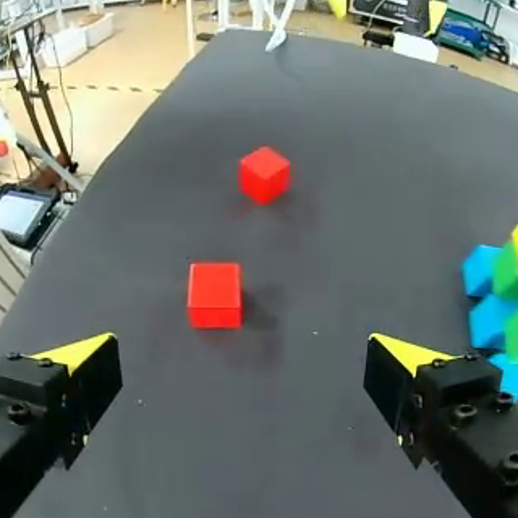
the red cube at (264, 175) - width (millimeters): 40
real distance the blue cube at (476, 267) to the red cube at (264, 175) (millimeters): 180
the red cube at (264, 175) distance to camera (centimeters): 25.9
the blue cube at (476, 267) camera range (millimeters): 220
